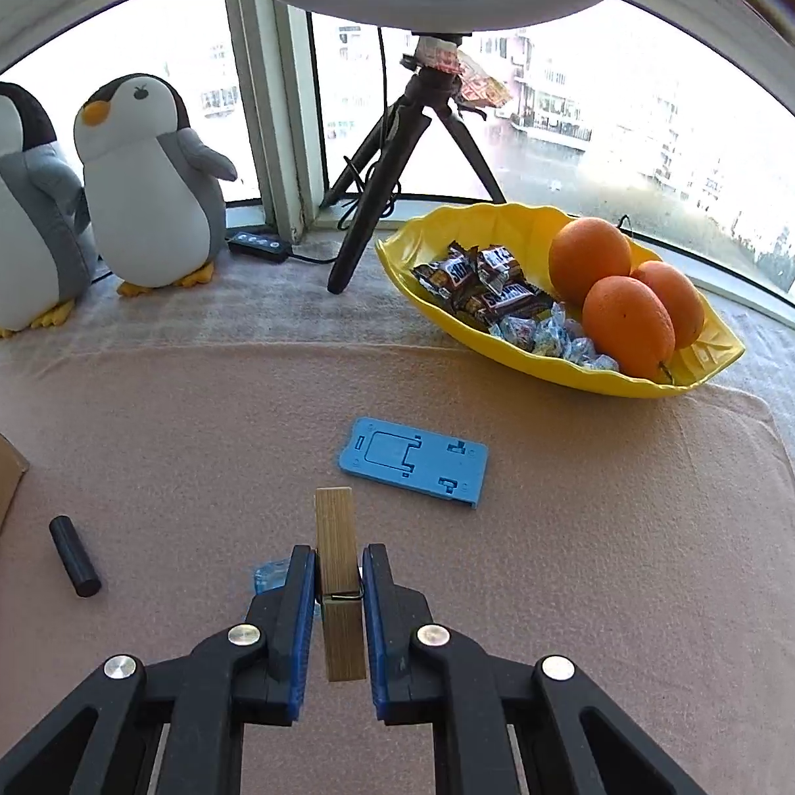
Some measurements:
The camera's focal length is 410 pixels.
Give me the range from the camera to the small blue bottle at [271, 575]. 18.1 centimeters
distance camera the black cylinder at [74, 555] 18.9 centimeters
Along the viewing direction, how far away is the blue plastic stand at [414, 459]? 21.7 centimeters
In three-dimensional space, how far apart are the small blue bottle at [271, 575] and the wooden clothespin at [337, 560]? 7.7 centimeters
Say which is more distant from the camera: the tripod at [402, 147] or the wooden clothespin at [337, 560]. the tripod
